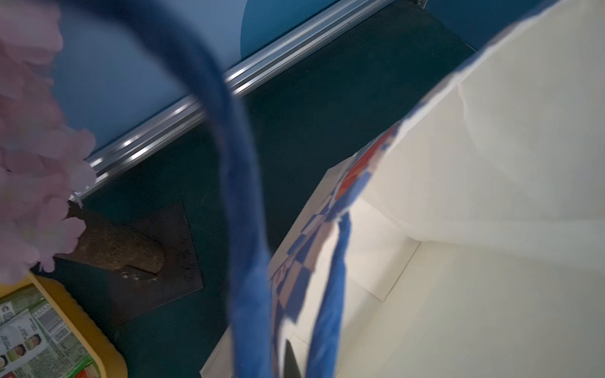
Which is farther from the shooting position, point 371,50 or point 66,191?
point 371,50

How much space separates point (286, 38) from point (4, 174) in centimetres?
39.5

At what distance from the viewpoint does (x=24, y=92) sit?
117 mm

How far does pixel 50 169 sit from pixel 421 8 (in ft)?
2.033

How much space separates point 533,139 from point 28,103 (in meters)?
0.220

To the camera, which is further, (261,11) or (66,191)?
(261,11)

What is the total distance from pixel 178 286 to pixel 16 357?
7.86 inches

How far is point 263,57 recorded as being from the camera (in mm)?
410

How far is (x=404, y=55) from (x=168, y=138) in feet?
1.419

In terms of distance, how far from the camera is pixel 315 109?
1.501 ft

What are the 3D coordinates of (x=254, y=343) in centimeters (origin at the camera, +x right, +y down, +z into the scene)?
(-1.2, 3.6, 6.3)

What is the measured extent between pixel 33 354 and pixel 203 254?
23.0 cm

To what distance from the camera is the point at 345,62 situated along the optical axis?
488 millimetres

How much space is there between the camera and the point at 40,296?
1.078 ft

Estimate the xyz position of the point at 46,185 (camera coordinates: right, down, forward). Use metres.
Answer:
(-0.135, -0.002, 0.123)

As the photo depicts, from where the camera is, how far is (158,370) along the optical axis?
13.04 inches

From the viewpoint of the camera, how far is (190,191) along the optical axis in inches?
16.13

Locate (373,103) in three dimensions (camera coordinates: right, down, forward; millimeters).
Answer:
(117, -135, 461)

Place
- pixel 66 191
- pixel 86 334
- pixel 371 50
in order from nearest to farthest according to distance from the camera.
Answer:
pixel 66 191
pixel 86 334
pixel 371 50

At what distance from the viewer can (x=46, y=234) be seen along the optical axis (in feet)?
0.411

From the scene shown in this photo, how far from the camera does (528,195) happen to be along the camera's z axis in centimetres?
11.6

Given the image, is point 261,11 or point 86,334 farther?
point 261,11

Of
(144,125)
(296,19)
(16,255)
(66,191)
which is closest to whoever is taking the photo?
(16,255)
